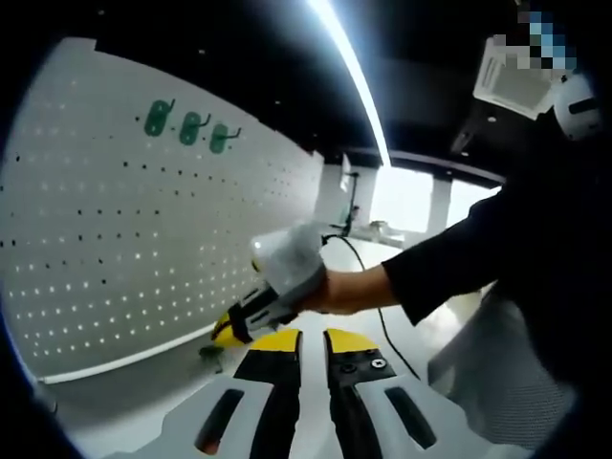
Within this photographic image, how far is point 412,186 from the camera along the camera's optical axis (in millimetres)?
4597

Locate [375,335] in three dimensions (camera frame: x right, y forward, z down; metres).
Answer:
(0.141, 0.381, 0.216)

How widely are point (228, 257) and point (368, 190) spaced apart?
207.79 inches

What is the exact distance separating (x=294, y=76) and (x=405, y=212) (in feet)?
13.13

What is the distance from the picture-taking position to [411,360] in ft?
0.96

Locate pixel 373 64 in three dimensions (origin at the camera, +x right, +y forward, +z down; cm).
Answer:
(79.2, 176.2, -209.5)

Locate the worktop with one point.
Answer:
(142,403)

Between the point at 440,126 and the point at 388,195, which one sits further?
the point at 388,195

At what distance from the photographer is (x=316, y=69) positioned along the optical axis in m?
2.05

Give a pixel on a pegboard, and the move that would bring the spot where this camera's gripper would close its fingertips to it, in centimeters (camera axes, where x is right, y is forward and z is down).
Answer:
[142, 220], offset (-18.9, 5.1, -6.6)

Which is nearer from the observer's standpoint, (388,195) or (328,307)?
(328,307)

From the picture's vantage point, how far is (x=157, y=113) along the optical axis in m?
0.15

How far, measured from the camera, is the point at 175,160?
19.7 cm

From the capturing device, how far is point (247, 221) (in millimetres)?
348

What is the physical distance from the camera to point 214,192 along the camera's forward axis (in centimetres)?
26.9

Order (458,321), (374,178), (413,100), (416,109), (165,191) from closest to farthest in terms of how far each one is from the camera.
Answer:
1. (165,191)
2. (458,321)
3. (413,100)
4. (416,109)
5. (374,178)

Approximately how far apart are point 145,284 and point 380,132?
12.625ft

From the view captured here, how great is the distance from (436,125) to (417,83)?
1.23 meters

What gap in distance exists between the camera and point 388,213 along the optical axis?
490.6cm
